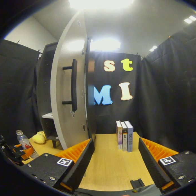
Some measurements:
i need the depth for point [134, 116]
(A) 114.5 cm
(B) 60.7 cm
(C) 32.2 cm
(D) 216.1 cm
A
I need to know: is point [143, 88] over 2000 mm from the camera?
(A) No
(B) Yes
A
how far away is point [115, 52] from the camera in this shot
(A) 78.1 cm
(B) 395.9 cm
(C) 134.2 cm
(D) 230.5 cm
C
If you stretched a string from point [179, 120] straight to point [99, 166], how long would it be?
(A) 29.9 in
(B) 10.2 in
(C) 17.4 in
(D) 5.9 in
A
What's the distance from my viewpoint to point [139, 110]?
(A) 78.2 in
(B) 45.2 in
B
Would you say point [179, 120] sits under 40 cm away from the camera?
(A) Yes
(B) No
B
